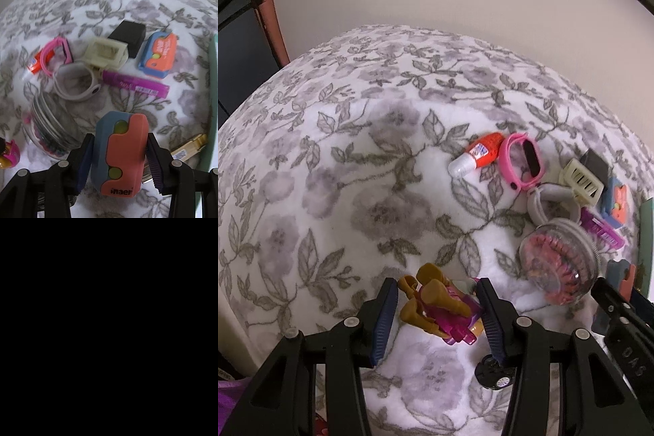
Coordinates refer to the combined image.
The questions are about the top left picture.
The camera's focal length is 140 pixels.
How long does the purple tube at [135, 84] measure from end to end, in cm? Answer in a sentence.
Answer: From one end to the other, the purple tube at [135, 84] is roughly 8.3 centimetres.
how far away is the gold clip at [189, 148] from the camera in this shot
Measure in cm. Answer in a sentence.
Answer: From the viewpoint of this photo, the gold clip at [189, 148] is 12.4 centimetres away.
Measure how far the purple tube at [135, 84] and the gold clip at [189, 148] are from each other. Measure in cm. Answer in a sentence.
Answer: The vector from the purple tube at [135, 84] to the gold clip at [189, 148] has a length of 9.2 centimetres.
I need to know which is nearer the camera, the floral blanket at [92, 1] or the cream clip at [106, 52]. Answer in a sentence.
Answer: The floral blanket at [92, 1] and the cream clip at [106, 52] differ in depth, and the closer of them is the cream clip.
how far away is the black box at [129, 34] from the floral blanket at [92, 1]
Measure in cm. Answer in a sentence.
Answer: The straight-line distance between the floral blanket at [92, 1] and the black box at [129, 34] is 19.1 centimetres.
